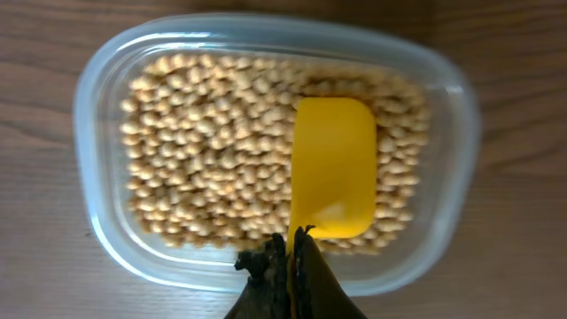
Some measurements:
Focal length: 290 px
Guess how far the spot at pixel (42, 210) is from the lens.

The camera is 20.1 cm from the spot at pixel (42, 210).

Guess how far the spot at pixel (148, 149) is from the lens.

The camera is 13.0 cm from the spot at pixel (148, 149).

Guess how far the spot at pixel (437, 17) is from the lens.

The camera is 16.9 cm from the spot at pixel (437, 17).

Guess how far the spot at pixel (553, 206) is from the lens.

The camera is 21.2 cm from the spot at pixel (553, 206).

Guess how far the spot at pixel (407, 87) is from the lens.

The camera is 13.2 cm from the spot at pixel (407, 87).

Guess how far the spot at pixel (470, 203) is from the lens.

The camera is 20.9 cm from the spot at pixel (470, 203).

